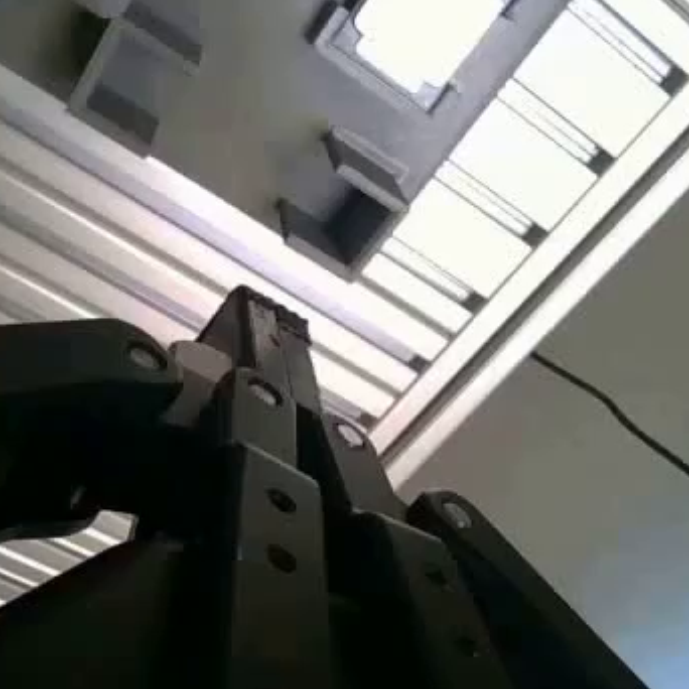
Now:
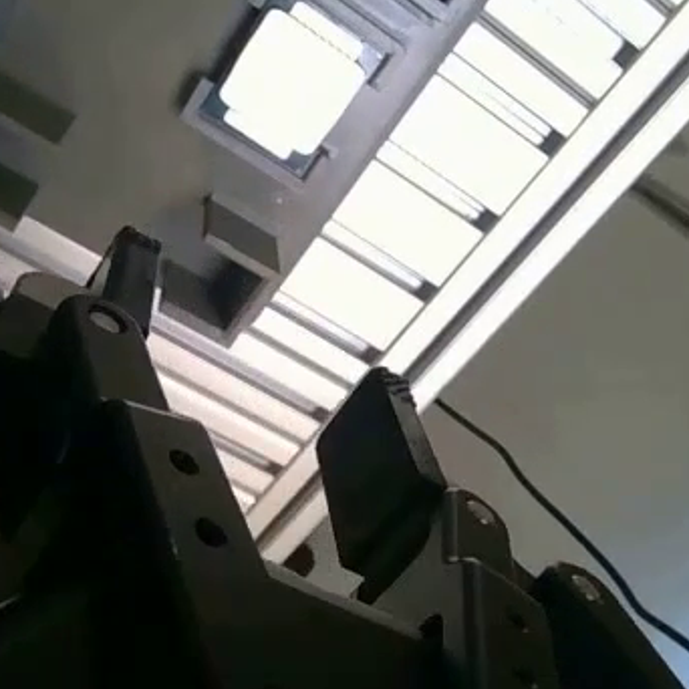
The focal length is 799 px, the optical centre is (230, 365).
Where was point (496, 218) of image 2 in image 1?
[611, 160]
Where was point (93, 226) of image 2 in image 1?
[214, 163]
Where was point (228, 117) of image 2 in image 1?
[360, 47]
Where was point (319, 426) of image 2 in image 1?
[415, 377]
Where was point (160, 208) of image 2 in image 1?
[279, 144]
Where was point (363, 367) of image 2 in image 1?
[465, 315]
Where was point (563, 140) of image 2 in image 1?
[686, 78]
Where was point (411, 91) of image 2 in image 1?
[542, 25]
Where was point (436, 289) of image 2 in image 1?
[545, 233]
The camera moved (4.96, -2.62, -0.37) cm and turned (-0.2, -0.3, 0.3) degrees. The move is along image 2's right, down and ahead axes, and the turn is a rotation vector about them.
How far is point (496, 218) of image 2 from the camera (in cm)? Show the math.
Match in image 1: (611, 160)
Lens distortion: small
Corrected for the turn = (611, 160) rotated by (0.2, 0.3, -0.3) degrees = (615, 154)
Parallax in x = 615 - 496 = 119 px
Pixels from centre = 615 - 230 = 385 px
Depth = (focal length * move right - pixels from centre * move ahead) / parallax = (799 * 4.96 - 385 * (-0.37)) / 119 = (3963.04 - (-142.45)) / 119 = 4105.49 / 119 = 34.5 cm
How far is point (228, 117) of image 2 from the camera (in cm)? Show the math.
Match in image 1: (360, 47)
Lens distortion: small
Corrected for the turn = (360, 47) rotated by (0.2, 0.3, -0.3) degrees = (363, 43)
Parallax in x = 363 - 228 = 135 px
Pixels from centre = 363 - 230 = 133 px
Depth = (focal length * move right - pixels from centre * move ahead) / parallax = (799 * 4.96 - 133 * (-0.37)) / 135 = (3963.04 - (-49.21)) / 135 = 4012.25 / 135 = 29.7 cm
